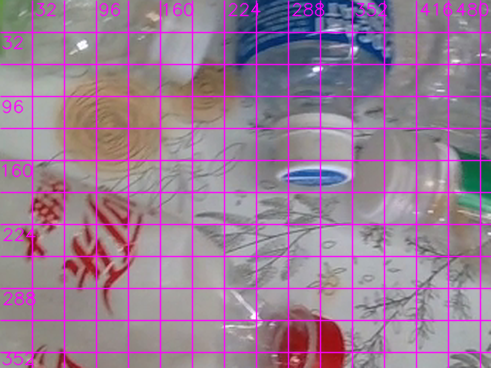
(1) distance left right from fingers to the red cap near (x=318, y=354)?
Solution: right 1.5cm
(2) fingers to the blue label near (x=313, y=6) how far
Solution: about 14.1cm
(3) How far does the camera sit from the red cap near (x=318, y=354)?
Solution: about 20.1cm
